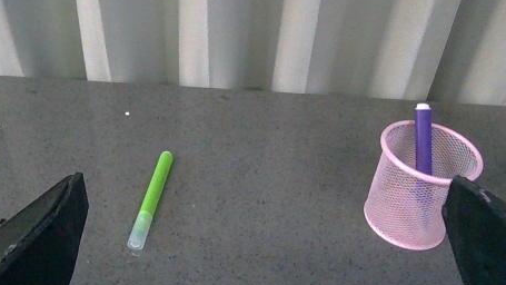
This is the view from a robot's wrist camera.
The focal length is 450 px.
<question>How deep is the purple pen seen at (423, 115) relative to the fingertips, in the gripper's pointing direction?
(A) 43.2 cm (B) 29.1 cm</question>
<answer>(B)</answer>
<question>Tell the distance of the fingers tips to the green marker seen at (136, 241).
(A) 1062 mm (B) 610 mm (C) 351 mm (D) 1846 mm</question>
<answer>(C)</answer>
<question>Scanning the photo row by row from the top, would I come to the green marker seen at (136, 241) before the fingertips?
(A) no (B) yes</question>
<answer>(A)</answer>
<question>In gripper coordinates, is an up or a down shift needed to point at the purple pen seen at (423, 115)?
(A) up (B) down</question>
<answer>(B)</answer>
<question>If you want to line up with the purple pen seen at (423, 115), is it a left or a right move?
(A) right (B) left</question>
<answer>(A)</answer>
